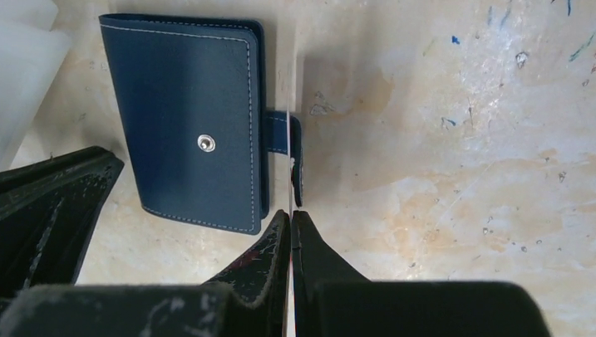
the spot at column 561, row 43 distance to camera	13cm
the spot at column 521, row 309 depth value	3cm
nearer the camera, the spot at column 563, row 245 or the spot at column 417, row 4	The spot at column 417, row 4
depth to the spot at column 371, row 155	17cm
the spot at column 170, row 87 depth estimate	16cm
